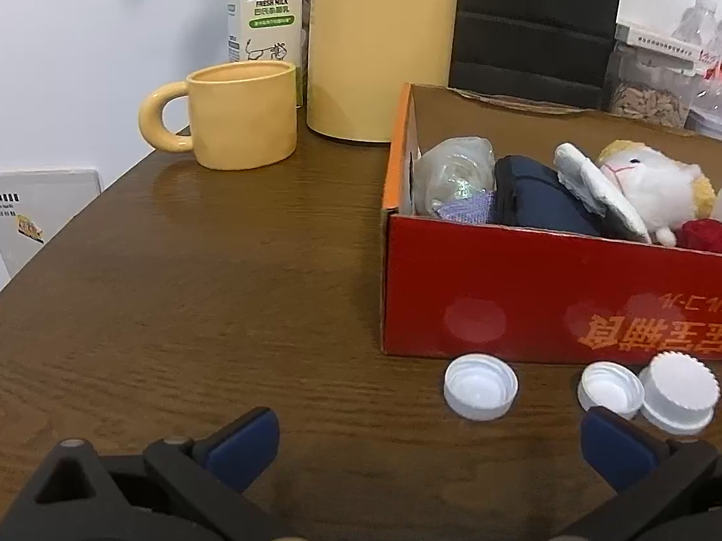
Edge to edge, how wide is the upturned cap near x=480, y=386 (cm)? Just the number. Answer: 3.1
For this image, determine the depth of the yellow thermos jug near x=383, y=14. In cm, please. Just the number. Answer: 35.2
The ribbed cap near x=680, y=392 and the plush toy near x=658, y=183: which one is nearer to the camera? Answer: ribbed cap
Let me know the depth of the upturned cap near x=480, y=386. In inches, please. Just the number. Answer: 7.5
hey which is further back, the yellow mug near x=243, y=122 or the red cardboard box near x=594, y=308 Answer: yellow mug
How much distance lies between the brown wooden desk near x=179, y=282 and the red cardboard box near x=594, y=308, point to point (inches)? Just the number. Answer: 8.4
